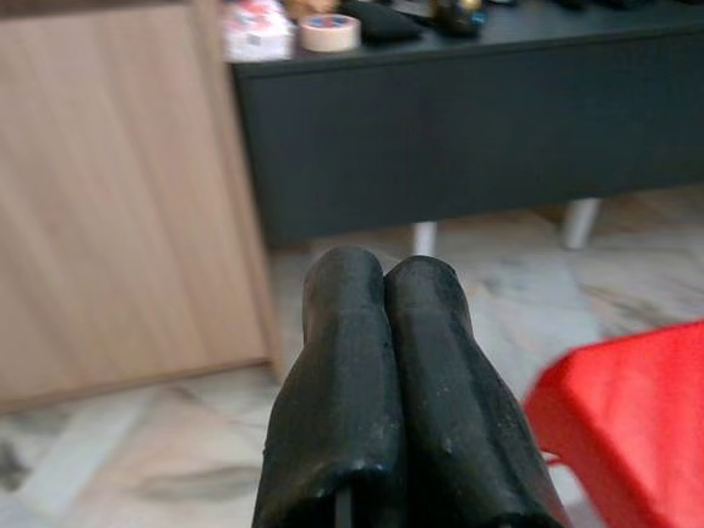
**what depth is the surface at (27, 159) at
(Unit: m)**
approximately 0.597 m

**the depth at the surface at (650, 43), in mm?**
approximately 866 mm

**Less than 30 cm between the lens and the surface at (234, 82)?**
no

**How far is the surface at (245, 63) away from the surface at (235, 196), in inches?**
approximately 8.6 in

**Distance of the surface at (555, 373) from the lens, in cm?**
approximately 48.1 cm

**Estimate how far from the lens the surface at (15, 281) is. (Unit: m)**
approximately 0.712 m

